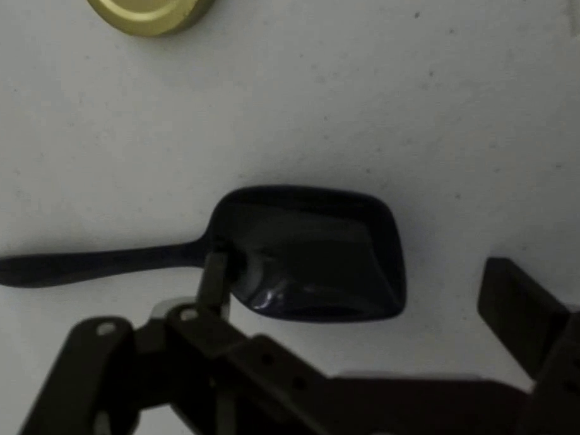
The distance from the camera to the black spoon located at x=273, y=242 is 17.5cm.
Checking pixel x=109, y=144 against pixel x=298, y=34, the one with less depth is pixel x=298, y=34.
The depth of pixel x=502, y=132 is 15.6cm.
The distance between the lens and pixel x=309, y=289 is 17.3cm.
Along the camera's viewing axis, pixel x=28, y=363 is 30.4cm out.
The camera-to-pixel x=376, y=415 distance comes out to 7.5cm.
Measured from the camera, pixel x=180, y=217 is 21.7cm away.
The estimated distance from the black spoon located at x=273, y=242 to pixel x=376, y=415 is 10.4cm.
